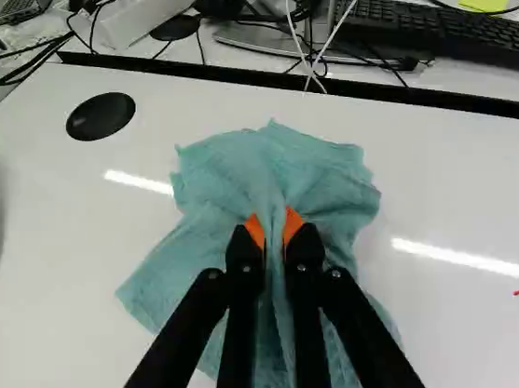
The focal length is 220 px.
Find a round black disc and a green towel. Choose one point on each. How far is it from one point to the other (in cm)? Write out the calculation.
Round black disc: at (180, 27), depth ≈ 38.9 cm
Green towel: at (236, 175), depth ≈ 18.9 cm
Gap in the image plane ≈ 29.8 cm
Depth gap = 38.9 − 18.9 = 20.0 cm
Distance = √(gap in the image plane² + depth gap²) = √(29.8² + 20.0²) = 35.9 cm
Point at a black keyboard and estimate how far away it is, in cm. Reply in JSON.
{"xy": [444, 32], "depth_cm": 30.2}
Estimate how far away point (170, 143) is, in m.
0.26
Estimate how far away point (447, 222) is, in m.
0.20
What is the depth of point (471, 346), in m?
0.16
